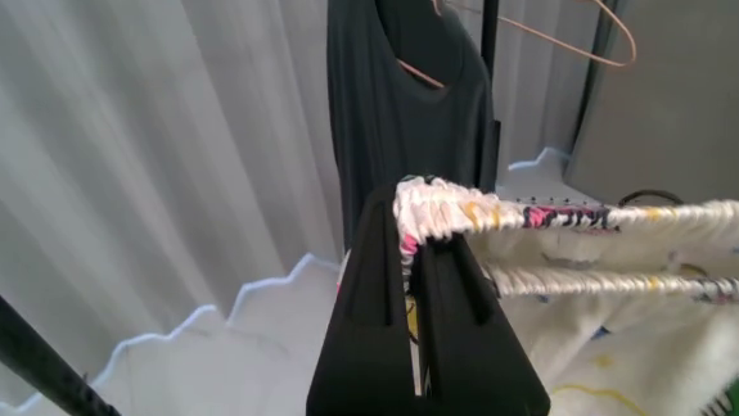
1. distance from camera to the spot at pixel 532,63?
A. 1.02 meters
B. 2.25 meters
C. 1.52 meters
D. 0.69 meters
C.
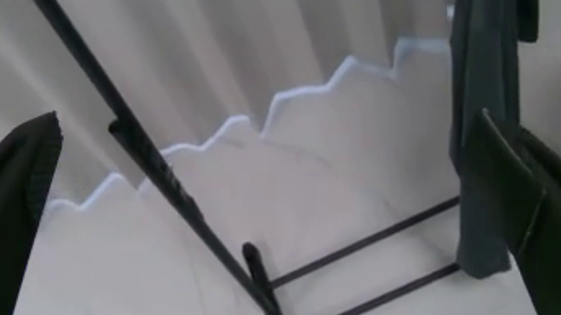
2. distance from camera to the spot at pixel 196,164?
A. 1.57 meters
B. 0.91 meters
A.
